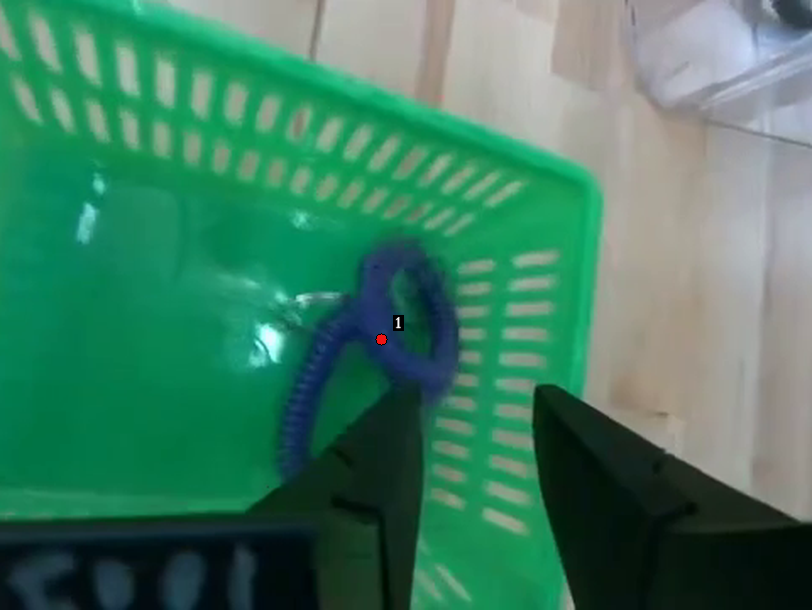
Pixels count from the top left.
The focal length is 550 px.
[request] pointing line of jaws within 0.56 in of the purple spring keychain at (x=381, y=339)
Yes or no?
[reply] no
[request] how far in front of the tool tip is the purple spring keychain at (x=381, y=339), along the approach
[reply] Around 2.0 in forward.
